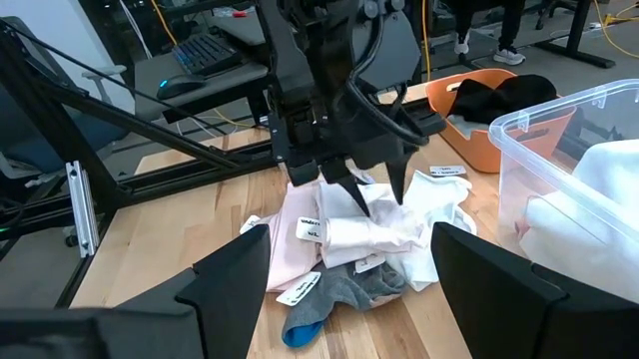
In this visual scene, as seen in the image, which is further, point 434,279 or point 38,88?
point 38,88

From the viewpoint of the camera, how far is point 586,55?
8.311 feet

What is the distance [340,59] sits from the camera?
0.252 m

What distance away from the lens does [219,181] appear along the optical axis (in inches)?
23.03

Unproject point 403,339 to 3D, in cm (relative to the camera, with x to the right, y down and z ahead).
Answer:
(7.4, 15.4, 30.9)

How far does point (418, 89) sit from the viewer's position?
720 mm

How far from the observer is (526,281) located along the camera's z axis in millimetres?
66

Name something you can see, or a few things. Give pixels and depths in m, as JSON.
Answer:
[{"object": "grey sock", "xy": [339, 295], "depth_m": 0.332}]

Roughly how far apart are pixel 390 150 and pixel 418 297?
0.161 m

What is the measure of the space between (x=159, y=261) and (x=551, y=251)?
0.472 m

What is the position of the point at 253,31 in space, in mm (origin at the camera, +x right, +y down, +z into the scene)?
(-218, -440, 961)

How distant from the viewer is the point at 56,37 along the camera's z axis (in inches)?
102.24

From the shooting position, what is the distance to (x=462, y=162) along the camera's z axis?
0.507 metres

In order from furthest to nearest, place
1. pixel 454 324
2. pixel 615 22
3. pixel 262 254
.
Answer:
pixel 615 22, pixel 454 324, pixel 262 254

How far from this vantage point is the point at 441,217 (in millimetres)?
416

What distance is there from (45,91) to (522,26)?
158.21 inches

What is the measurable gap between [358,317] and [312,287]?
59 mm

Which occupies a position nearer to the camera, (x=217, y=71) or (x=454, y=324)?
(x=454, y=324)
